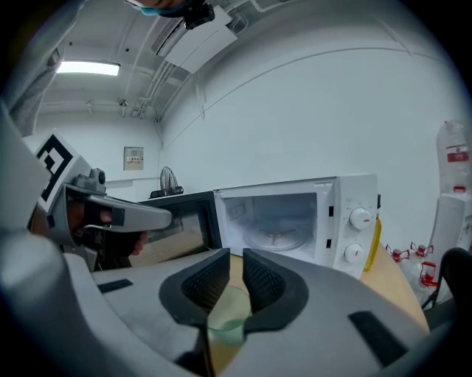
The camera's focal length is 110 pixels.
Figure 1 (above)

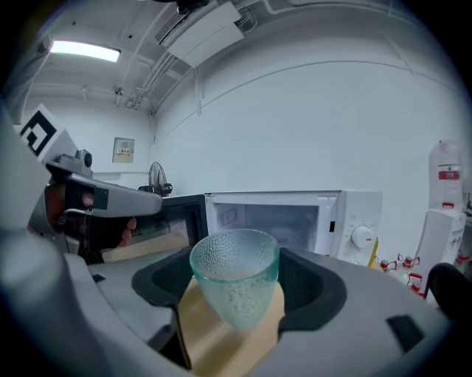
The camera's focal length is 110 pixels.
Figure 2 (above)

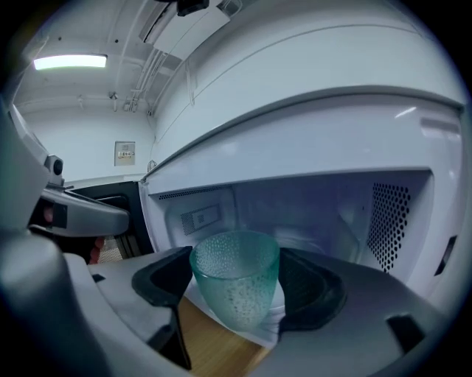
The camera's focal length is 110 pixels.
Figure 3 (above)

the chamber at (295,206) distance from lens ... 29 centimeters
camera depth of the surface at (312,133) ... 3 centimeters
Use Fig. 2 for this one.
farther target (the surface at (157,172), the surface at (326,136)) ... the surface at (157,172)
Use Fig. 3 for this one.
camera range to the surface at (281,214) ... 31 centimeters
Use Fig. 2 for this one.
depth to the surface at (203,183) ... 131 centimeters
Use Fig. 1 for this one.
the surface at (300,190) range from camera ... 23 centimeters
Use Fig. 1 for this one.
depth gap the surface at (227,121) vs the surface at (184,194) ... 85 centimeters
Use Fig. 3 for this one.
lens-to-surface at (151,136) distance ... 213 centimeters
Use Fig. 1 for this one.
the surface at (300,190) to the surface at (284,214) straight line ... 32 centimeters
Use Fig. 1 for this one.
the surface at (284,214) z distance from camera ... 51 centimeters
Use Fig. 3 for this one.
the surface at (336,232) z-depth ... 22 centimeters
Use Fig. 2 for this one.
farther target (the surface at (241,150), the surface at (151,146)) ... the surface at (151,146)
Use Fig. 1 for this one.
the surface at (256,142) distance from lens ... 96 centimeters
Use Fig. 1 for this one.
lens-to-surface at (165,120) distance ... 219 centimeters
